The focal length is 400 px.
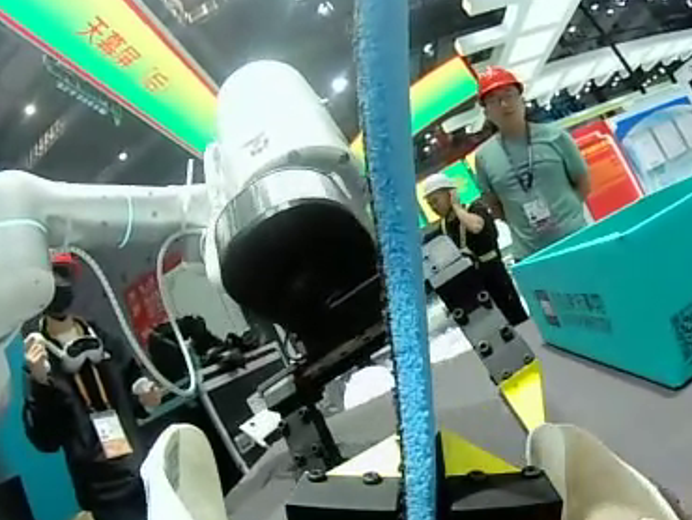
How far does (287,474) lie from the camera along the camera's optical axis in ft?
1.955

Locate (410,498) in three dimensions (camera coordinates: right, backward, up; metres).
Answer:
(0.011, -0.069, -0.048)

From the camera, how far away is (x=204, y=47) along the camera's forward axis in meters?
5.137

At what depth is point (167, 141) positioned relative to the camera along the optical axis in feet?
20.436

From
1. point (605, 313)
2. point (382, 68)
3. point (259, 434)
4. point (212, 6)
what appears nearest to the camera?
point (382, 68)

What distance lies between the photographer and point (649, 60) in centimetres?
600.0

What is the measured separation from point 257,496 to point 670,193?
0.823 metres

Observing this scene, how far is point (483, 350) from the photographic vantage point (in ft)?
0.530

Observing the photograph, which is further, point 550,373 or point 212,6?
point 212,6

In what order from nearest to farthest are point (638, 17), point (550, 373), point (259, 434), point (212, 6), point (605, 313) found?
1. point (605, 313)
2. point (550, 373)
3. point (259, 434)
4. point (212, 6)
5. point (638, 17)

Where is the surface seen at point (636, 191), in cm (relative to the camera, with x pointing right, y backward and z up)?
(506.2, -559.8, 134.6)

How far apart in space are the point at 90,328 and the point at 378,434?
128.7cm

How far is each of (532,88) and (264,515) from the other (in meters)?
8.763

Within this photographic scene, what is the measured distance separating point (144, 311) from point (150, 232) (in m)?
5.643

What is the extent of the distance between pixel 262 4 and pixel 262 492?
19.691ft

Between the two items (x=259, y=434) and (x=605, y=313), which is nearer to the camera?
(x=605, y=313)

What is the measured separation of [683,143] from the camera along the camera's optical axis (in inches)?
203.68

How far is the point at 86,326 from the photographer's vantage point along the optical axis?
1288mm

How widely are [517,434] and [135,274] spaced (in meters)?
6.369

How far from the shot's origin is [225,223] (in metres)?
0.170

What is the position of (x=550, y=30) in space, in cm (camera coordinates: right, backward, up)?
(374.3, -613.0, 467.3)

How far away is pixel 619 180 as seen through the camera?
19.057 feet

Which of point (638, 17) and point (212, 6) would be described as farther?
point (638, 17)
